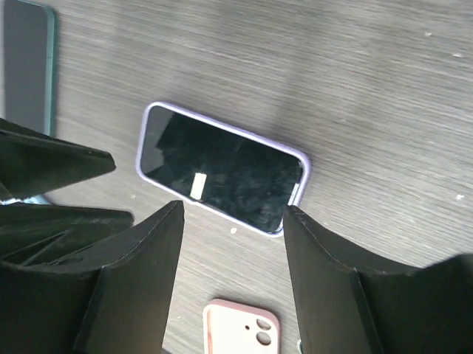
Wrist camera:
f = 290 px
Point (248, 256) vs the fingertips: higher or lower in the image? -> lower
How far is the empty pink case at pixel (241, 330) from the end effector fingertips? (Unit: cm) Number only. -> 19.4
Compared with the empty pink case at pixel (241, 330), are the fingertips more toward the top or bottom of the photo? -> top
